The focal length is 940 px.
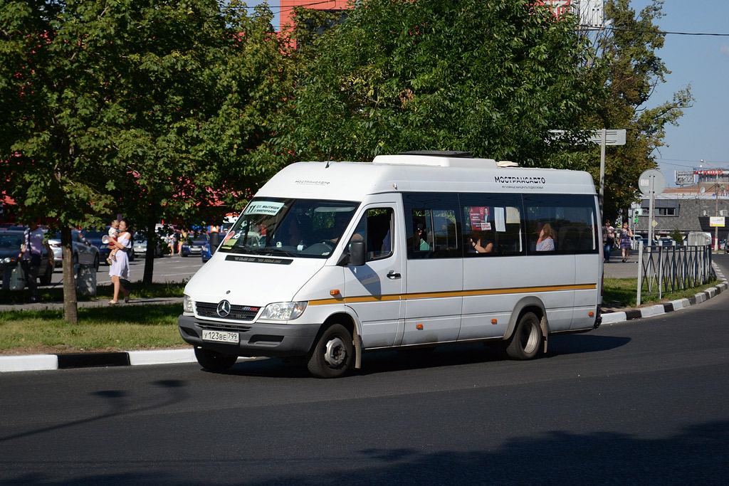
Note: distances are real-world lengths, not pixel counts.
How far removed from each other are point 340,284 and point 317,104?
28.0 feet

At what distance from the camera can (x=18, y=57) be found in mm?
12797

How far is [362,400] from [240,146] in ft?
49.5

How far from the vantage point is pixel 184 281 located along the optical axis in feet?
91.2

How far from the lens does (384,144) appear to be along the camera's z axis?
17188 mm

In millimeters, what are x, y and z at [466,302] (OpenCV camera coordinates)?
(1266, 741, 11656)

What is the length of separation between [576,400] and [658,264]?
578 inches

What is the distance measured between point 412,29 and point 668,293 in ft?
34.6

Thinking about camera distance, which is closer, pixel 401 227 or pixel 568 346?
pixel 401 227

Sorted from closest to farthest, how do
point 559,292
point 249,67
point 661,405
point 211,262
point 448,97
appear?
point 661,405 → point 211,262 → point 559,292 → point 448,97 → point 249,67

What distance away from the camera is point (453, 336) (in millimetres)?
11586

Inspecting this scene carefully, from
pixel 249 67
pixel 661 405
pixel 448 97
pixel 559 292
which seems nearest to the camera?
pixel 661 405

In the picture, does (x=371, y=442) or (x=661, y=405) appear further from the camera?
(x=661, y=405)

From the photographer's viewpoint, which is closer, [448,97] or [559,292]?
[559,292]

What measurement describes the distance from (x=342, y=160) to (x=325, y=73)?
1795 mm

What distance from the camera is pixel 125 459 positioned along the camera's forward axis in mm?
6242

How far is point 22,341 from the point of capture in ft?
38.9

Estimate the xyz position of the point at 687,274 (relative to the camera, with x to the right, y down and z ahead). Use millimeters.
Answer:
(8995, 873, 26203)

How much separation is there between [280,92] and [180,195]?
4105 mm

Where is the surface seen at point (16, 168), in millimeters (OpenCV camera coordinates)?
(-5050, -1085, 13656)

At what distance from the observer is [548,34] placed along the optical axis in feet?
62.3

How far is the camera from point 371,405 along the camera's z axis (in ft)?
28.1

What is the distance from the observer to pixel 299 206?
1093 centimetres
